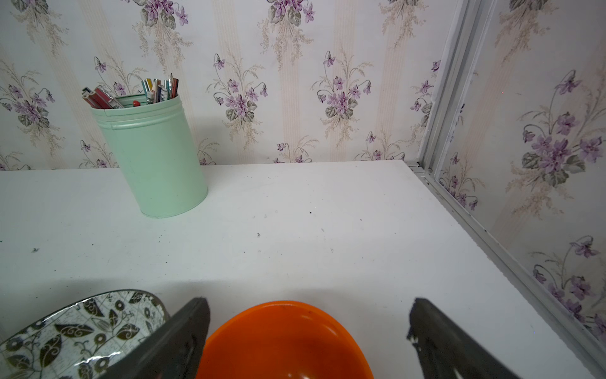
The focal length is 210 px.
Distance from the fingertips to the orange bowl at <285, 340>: 0.08 m.
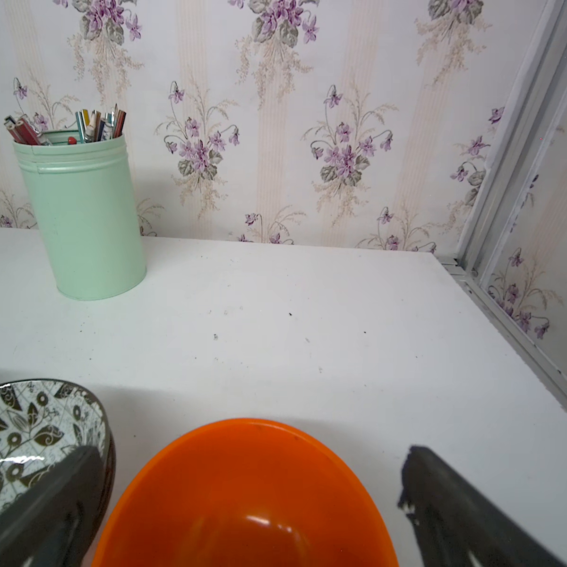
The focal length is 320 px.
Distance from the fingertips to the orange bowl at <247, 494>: 0.09 m.
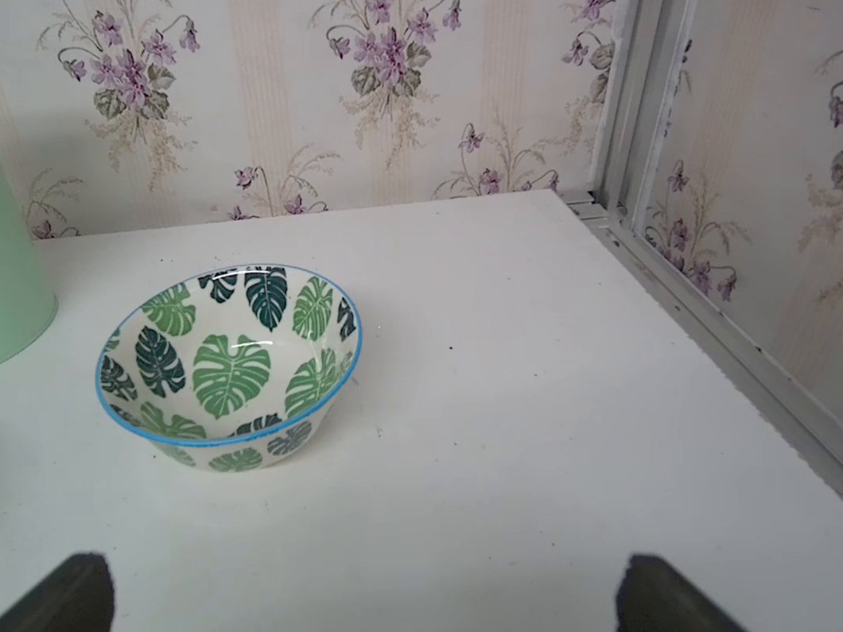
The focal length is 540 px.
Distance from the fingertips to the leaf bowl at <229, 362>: 0.23 m.
